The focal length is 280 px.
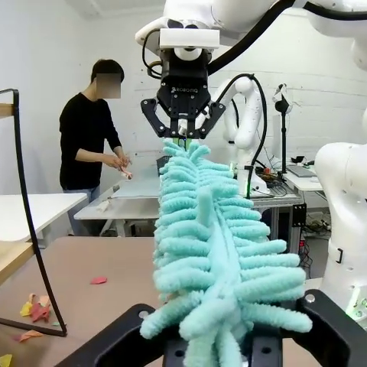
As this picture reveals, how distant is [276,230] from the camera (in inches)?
70.44

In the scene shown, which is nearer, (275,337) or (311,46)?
(275,337)

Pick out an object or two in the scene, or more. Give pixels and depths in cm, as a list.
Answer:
- duster [206,253]: 10.3 cm

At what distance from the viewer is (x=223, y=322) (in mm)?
77

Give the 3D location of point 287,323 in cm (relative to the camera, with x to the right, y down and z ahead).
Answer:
(3.3, 4.6, 7.7)

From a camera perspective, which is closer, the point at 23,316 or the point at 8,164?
the point at 23,316

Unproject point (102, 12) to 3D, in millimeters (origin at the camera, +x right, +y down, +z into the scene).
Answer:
(-1031, -2119, 2883)

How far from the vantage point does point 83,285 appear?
510mm

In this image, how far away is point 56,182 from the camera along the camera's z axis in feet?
7.84

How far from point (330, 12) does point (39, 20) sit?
2.46m

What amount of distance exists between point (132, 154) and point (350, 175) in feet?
9.78

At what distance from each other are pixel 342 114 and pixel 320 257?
1952 millimetres

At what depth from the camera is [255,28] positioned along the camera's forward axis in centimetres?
37.1

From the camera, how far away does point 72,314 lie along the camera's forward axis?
41.6cm

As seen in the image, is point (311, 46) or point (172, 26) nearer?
point (172, 26)

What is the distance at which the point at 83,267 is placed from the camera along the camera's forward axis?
586 millimetres

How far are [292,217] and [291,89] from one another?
6.777ft

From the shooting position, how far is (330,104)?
305.4 centimetres
